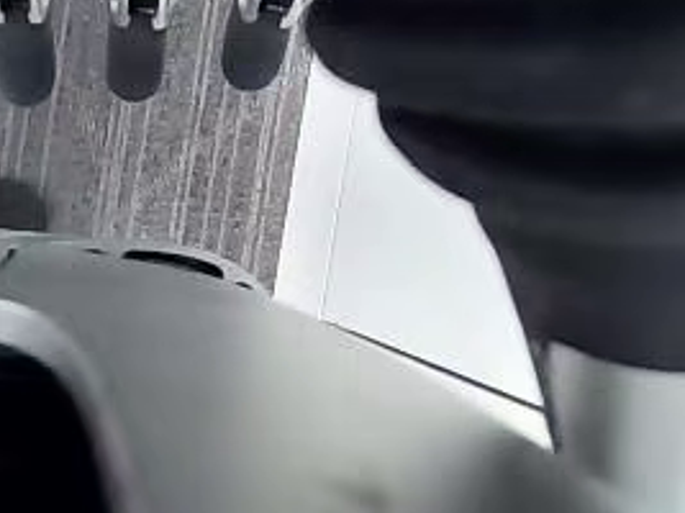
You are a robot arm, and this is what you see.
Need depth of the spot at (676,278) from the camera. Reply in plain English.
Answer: The depth is 7.6 cm.
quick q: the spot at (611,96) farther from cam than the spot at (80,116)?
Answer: No.
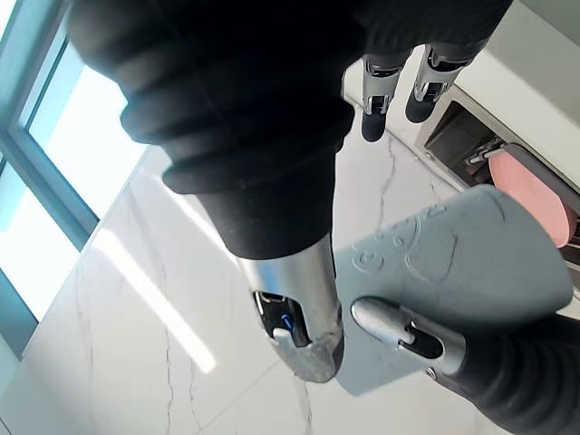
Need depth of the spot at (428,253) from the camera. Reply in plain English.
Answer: The depth is 10.6 cm.
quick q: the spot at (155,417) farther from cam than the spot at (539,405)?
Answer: Yes.
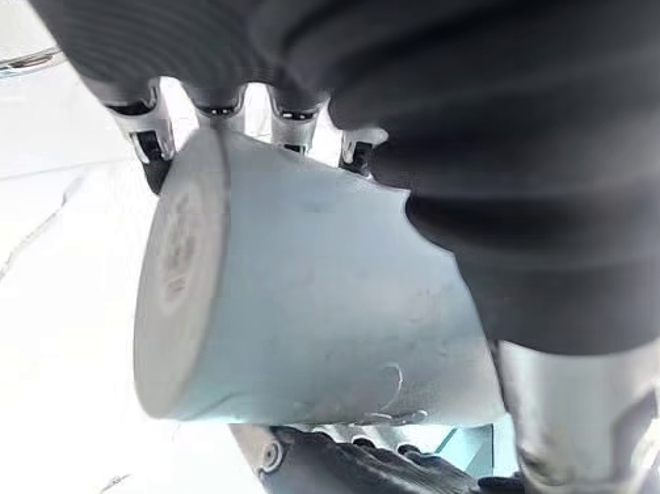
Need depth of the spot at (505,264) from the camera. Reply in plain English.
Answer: The depth is 5.9 cm.
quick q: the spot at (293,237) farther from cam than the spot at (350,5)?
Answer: Yes.
